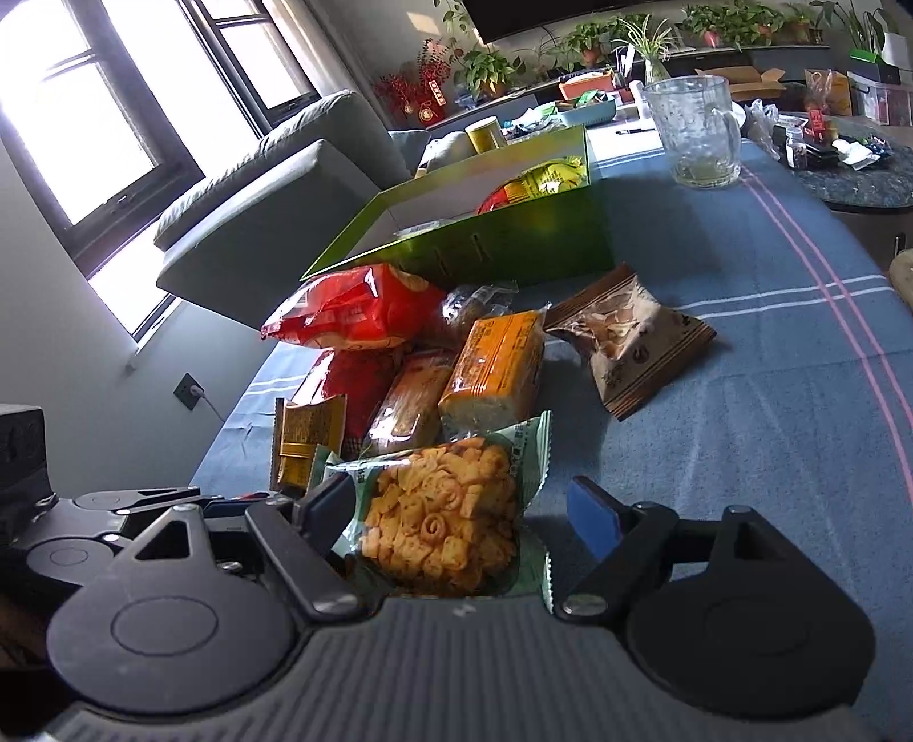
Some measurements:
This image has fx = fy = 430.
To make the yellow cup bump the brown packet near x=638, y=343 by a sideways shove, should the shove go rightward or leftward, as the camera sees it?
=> Rightward.
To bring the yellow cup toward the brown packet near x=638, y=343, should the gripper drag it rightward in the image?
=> Yes.
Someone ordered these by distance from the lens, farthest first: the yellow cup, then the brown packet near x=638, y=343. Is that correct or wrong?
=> Correct.
